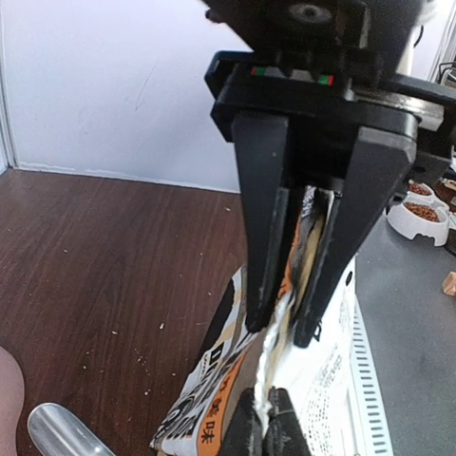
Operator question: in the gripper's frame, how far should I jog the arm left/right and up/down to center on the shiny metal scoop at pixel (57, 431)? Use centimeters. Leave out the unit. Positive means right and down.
-20.8, 19.0

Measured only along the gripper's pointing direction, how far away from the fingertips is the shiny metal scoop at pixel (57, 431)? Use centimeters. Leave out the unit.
7.1

